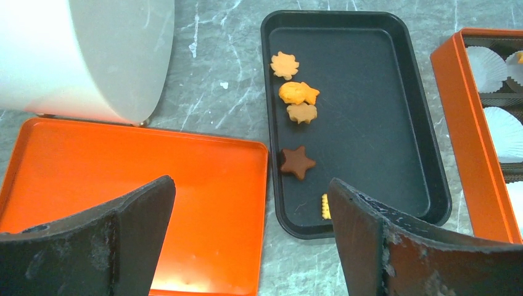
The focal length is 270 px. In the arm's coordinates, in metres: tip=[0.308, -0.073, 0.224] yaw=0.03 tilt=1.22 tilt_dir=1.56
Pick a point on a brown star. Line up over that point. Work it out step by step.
Brown star: pixel (297, 162)
Where the gripper would land: (237, 214)
Error right in the image ≈ 0.078 m
Error up in the image ≈ 0.069 m
Image right, in the arm's axes = (cos(yaw), sin(yaw)) = (cos(0.03), sin(0.03)) = (1.000, 0.030)
Image up, in the arm's axes = (-sin(yaw), cos(yaw)) = (-0.030, 1.000)
Move = error right * image right + error up * image up = 0.078 * (1.000, 0.030) + 0.069 * (-0.030, 1.000) = (0.076, 0.071) m
Goal = tip + move = (0.308, -0.073) + (0.076, 0.071) = (0.384, -0.002) m
Length of the move = sqrt(0.076^2 + 0.071^2) = 0.104 m
Lined up to begin with (within 0.02 m)? 0.104 >= 0.02, so no
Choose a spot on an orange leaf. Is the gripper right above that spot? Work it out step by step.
Orange leaf: pixel (284, 65)
Where the gripper would land: (237, 214)
Error right in the image ≈ 0.062 m
Error up in the image ≈ 0.218 m
Image right, in the arm's axes = (cos(yaw), sin(yaw)) = (cos(0.03), sin(0.03)) = (1.000, 0.030)
Image up, in the arm's axes = (-sin(yaw), cos(yaw)) = (-0.030, 1.000)
Move = error right * image right + error up * image up = 0.062 * (1.000, 0.030) + 0.218 * (-0.030, 1.000) = (0.055, 0.220) m
Goal = tip + move = (0.308, -0.073) + (0.055, 0.220) = (0.363, 0.147) m
Length of the move = sqrt(0.055^2 + 0.220^2) = 0.227 m
Lined up (within 0.02 m)? 0.227 >= 0.02, so no
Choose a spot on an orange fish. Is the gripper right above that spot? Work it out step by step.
Orange fish: pixel (298, 93)
Where the gripper would land: (237, 214)
Error right in the image ≈ 0.080 m
Error up in the image ≈ 0.170 m
Image right, in the arm's axes = (cos(yaw), sin(yaw)) = (cos(0.03), sin(0.03)) = (1.000, 0.030)
Image up, in the arm's axes = (-sin(yaw), cos(yaw)) = (-0.030, 1.000)
Move = error right * image right + error up * image up = 0.080 * (1.000, 0.030) + 0.170 * (-0.030, 1.000) = (0.075, 0.172) m
Goal = tip + move = (0.308, -0.073) + (0.075, 0.172) = (0.383, 0.099) m
Length of the move = sqrt(0.075^2 + 0.172^2) = 0.188 m
Lined up (within 0.02 m)? 0.188 >= 0.02, so no
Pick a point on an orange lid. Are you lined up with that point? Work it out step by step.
Orange lid: pixel (123, 185)
Where the gripper would land: (237, 214)
Error right in the image ≈ -0.149 m
Error up in the image ≈ 0.033 m
Image right, in the arm's axes = (cos(yaw), sin(yaw)) = (cos(0.03), sin(0.03)) = (1.000, 0.030)
Image up, in the arm's axes = (-sin(yaw), cos(yaw)) = (-0.030, 1.000)
Move = error right * image right + error up * image up = -0.149 * (1.000, 0.030) + 0.033 * (-0.030, 1.000) = (-0.150, 0.029) m
Goal = tip + move = (0.308, -0.073) + (-0.150, 0.029) = (0.158, -0.044) m
Length of the move = sqrt((-0.150)^2 + 0.029^2) = 0.153 m
Lined up (within 0.02 m)? 0.153 >= 0.02, so no
